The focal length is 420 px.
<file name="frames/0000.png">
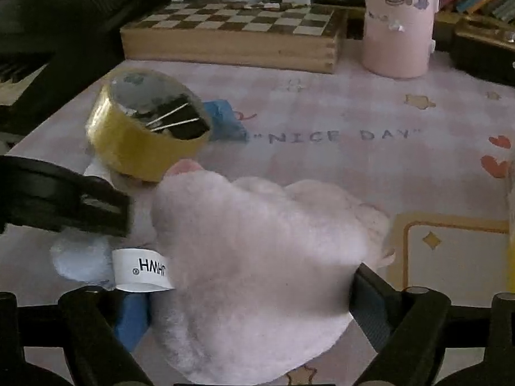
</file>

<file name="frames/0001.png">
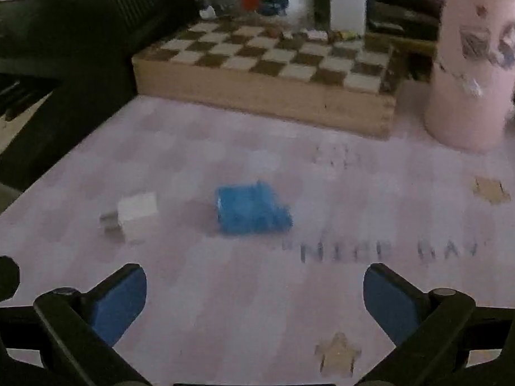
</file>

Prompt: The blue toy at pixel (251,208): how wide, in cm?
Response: 4.8 centimetres

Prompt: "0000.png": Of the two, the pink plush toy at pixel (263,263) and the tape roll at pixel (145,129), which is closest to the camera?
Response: the pink plush toy

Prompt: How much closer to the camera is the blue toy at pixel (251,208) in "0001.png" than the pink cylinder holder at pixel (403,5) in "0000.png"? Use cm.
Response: 12.7 centimetres

